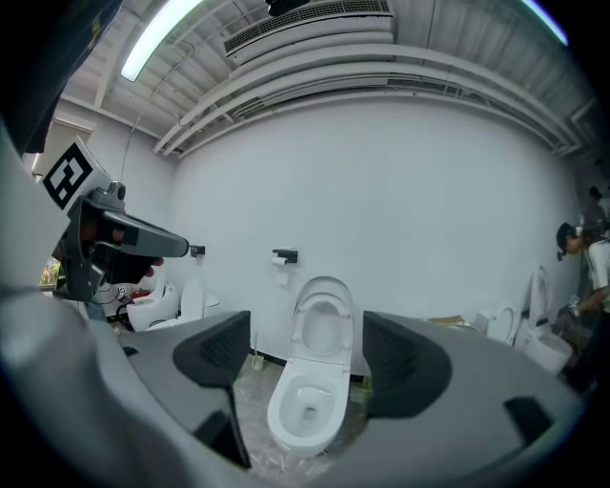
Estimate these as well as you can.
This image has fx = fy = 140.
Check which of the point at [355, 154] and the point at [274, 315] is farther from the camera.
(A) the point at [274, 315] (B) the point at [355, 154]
A
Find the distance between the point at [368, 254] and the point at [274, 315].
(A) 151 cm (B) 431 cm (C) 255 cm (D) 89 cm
D
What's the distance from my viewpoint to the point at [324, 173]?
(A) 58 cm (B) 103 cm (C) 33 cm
B
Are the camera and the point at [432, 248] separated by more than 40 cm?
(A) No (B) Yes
B
